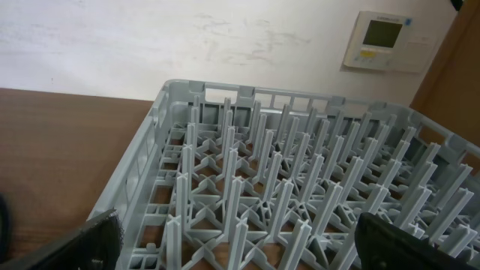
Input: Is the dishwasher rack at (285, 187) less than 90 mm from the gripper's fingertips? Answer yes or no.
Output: no
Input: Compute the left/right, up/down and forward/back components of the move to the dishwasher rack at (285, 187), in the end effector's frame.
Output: right: 50 mm; down: 88 mm; forward: 141 mm
